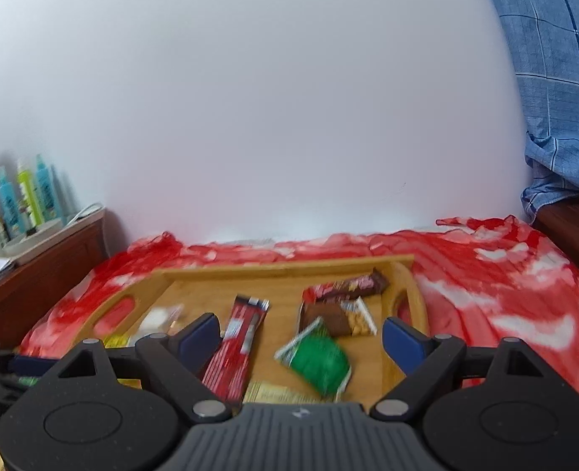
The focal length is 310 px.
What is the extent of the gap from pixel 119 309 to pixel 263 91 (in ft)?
1.46

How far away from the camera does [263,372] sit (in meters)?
0.25

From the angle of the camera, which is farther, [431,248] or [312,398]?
[431,248]

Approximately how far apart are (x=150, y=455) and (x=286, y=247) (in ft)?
1.63

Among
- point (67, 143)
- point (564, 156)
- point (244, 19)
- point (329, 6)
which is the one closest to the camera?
point (564, 156)

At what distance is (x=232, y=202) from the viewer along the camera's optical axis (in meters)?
0.64

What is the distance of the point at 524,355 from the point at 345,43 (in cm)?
56.1

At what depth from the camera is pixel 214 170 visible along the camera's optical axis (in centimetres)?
62.5

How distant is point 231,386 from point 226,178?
1.560 ft

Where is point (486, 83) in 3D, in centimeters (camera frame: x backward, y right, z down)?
(-44.4, 35.8, -28.4)

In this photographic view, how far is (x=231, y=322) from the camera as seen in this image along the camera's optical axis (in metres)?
0.30

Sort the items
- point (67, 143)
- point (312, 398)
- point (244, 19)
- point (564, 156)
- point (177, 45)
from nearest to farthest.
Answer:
point (312, 398) < point (564, 156) < point (244, 19) < point (177, 45) < point (67, 143)

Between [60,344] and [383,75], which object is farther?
[383,75]

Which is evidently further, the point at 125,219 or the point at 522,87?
the point at 125,219

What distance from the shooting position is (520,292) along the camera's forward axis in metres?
0.28

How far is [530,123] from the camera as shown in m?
0.39

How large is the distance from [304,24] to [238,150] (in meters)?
0.28

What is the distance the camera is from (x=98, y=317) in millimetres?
323

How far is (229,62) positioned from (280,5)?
5.88 inches

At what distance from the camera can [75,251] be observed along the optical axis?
1.916 ft

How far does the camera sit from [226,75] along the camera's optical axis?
0.55 m

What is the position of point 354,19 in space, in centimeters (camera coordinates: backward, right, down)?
(-45.8, 11.2, -38.8)

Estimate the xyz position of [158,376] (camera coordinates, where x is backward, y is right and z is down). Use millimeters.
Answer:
(-67, -33, 35)
